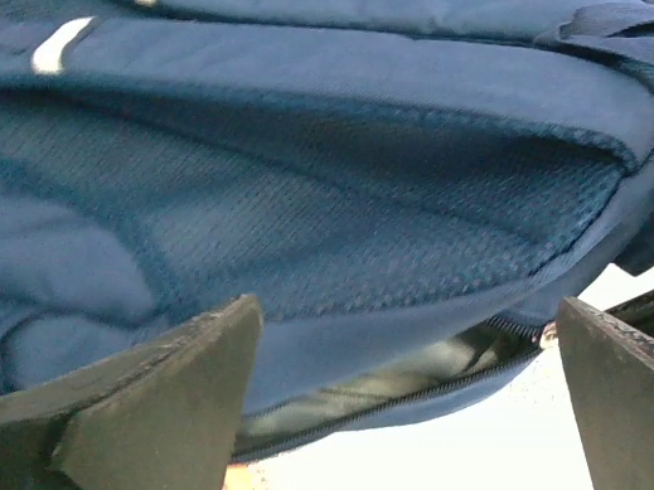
Q1. What depth does the camera see point [71, 461] at?
1: 8 centimetres 2: 14 centimetres 3: 27 centimetres
A1. 1: 8 centimetres

Q2. How far is it from point [98, 441] over to point [508, 1]?
1: 10 centimetres 2: 39 centimetres 3: 15 centimetres 4: 25 centimetres
A2. 4: 25 centimetres

Q3. I'm trying to tell which is farther from the camera, point [508, 1] or point [18, 423].
1: point [508, 1] 2: point [18, 423]
A3. 1: point [508, 1]

Q4. how far away is point [227, 378] from the camera in this shot
1: 27 centimetres 2: 13 centimetres 3: 19 centimetres
A4. 2: 13 centimetres

Q5. I'm trying to tell which is farther from the camera, point [98, 441] or point [271, 106].
1: point [271, 106] 2: point [98, 441]
A5. 1: point [271, 106]

Q6. distance camera point [358, 145]
1: 10 centimetres 2: 15 centimetres 3: 7 centimetres 4: 22 centimetres
A6. 4: 22 centimetres

